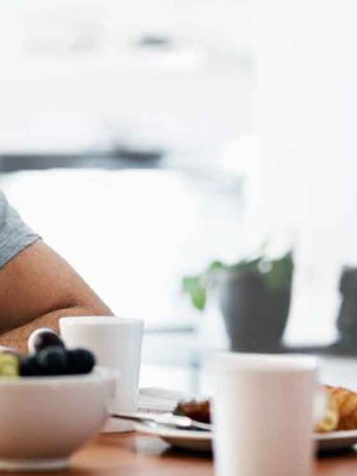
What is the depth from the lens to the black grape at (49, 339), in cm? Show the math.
Opposite edges: (27, 346), (62, 340)
Actual size across the line of sight ≈ 2.9 cm
Apparent size = √((62 - 27)² + (346 - 340)²) = 36 px
Focal length ≈ 2520 px
Distance = focal length · actual size / apparent size = 2520 · 2.9 / 36 = 203.0 cm
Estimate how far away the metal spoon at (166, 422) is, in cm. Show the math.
Opposite edges: (112, 414), (210, 427)
Actual size across the line of sight ≈ 8.6 cm
Apparent size = √((210 - 112)² + (427 - 414)²) = 99 px
Distance = focal length · actual size / apparent size = 2520 · 8.6 / 99 = 218.9 cm
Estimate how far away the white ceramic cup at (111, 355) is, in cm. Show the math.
Opposite edges: (105, 315), (105, 432)
Actual size across the line of sight ≈ 10.4 cm
Apparent size = 432 - 315 = 117 px
Distance = focal length · actual size / apparent size = 2520 · 10.4 / 117 = 224.0 cm
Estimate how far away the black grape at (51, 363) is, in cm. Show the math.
Opposite edges: (36, 357), (66, 357)
Actual size across the line of sight ≈ 2.4 cm
Apparent size = 66 - 36 = 30 px
Distance = focal length · actual size / apparent size = 2520 · 2.4 / 30 = 201.6 cm
